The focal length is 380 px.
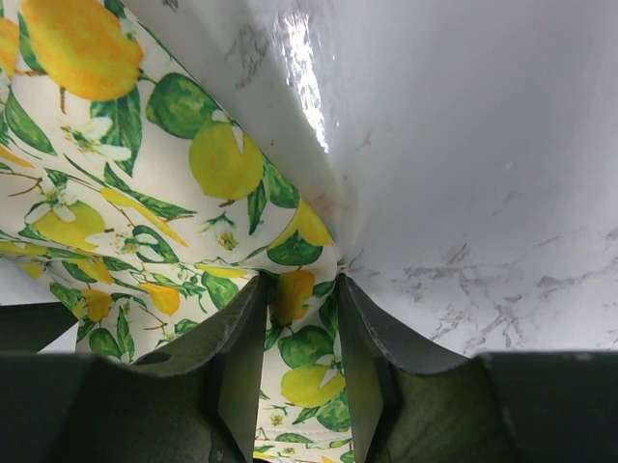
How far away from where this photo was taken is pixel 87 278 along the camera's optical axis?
7.70 inches

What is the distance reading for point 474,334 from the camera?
5.69 inches

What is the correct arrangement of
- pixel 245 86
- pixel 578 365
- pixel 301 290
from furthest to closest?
1. pixel 301 290
2. pixel 245 86
3. pixel 578 365

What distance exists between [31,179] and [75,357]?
0.511 feet

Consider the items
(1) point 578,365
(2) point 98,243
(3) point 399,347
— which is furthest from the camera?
(2) point 98,243

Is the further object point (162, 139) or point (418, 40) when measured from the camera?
point (162, 139)

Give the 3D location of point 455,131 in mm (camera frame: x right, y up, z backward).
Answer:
(41, 28, -104)

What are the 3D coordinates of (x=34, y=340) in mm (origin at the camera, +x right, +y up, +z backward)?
(-170, -67, -232)

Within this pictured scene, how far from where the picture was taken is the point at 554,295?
0.403 feet

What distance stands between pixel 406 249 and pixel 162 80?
96 millimetres

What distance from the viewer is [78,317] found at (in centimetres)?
20.9

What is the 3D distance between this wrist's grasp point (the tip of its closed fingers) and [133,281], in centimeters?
8.9

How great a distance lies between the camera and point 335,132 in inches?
4.55

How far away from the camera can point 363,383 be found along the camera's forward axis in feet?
0.272

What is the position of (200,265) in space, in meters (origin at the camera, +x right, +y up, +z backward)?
(-0.043, -0.013, -0.152)

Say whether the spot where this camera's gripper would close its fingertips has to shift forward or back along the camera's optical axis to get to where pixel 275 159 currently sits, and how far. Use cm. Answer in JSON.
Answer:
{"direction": "back", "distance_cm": 2.0}

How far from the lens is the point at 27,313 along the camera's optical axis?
22.5cm

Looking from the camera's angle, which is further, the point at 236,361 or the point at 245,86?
the point at 245,86

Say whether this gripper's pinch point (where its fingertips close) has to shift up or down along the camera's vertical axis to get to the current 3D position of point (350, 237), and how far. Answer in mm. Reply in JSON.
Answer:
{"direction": "up", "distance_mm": 19}

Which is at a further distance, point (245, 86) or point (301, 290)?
point (301, 290)

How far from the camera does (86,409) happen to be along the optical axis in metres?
0.034

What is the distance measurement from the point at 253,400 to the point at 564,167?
0.351 feet

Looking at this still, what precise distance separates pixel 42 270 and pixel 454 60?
0.748 ft

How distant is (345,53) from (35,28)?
89 millimetres

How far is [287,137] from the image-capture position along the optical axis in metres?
0.122

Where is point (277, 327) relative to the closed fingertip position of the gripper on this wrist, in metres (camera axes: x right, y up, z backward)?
(-0.010, -0.017, 0.000)

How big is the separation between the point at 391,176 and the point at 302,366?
3.28 inches
